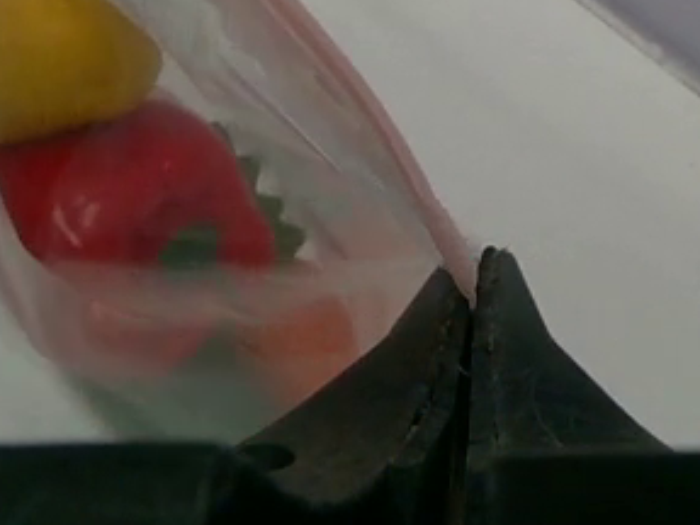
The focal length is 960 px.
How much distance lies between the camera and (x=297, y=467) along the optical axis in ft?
0.245

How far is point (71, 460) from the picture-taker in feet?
0.123

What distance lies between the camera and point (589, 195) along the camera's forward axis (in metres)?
0.487

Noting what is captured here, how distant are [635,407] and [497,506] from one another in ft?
1.431

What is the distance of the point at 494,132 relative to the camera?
50.5 cm

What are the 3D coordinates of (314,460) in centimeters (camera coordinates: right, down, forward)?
(-0.2, 1.5, 7.6)

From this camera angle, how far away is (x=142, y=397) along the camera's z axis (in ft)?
1.094

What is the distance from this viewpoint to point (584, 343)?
0.459 metres

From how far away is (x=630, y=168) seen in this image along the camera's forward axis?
0.491 meters

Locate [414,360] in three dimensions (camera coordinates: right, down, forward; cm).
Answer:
(0.7, 1.0, 10.1)

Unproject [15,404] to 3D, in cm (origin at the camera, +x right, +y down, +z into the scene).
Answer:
(-14.7, 6.2, 47.0)

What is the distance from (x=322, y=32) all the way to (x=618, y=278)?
0.211m

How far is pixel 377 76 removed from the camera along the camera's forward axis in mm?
522

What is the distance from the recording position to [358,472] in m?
0.073

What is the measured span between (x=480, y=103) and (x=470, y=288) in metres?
0.400
